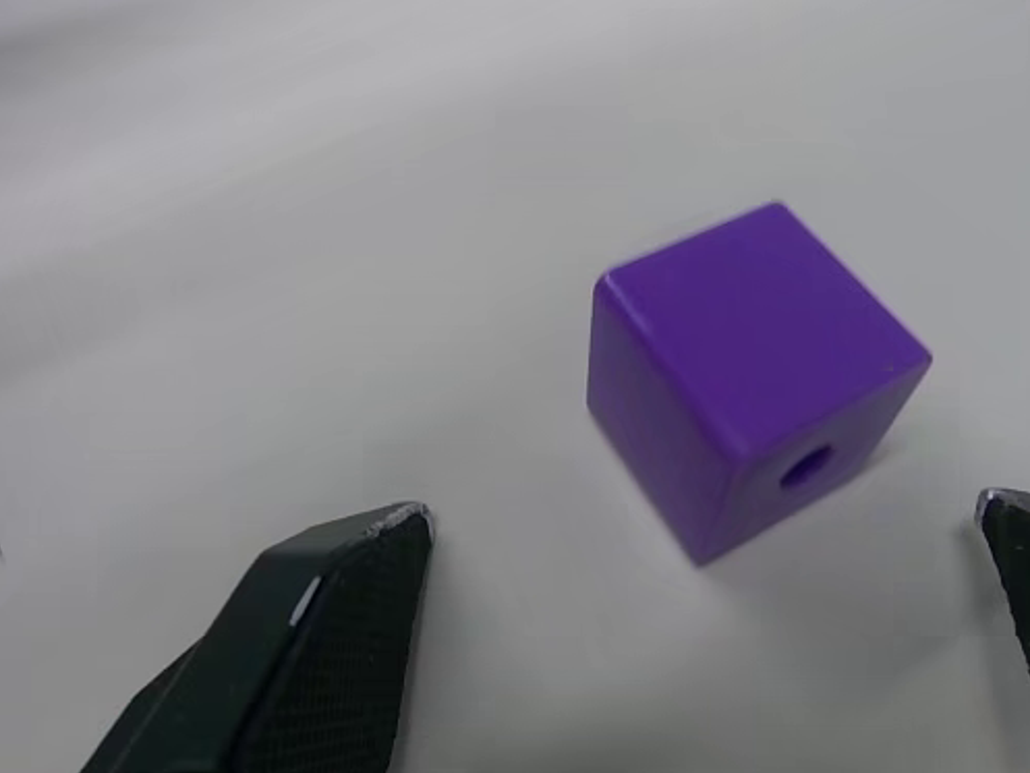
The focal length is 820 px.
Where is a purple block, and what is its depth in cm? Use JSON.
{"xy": [755, 374], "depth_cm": 8.7}
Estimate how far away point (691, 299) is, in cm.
9.2
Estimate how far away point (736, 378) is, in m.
0.087
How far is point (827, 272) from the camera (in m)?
0.096
